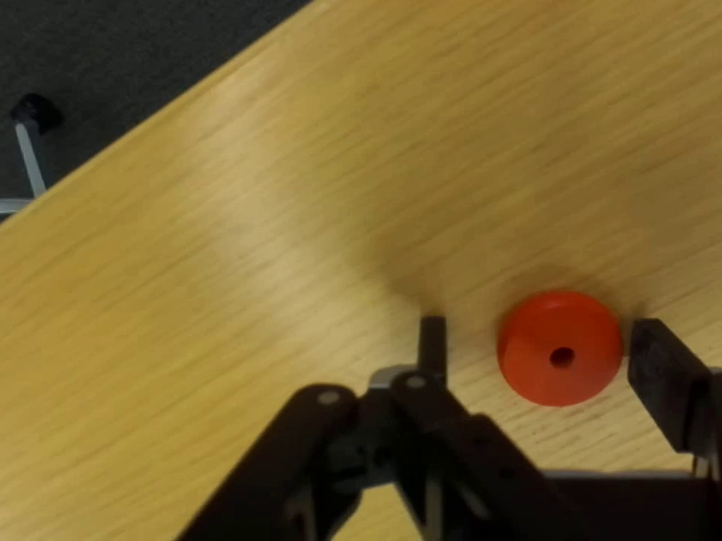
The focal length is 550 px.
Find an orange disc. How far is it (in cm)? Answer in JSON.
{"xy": [559, 339], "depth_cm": 15.7}
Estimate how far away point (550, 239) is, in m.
0.157
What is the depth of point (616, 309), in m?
0.167
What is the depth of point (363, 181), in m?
0.149
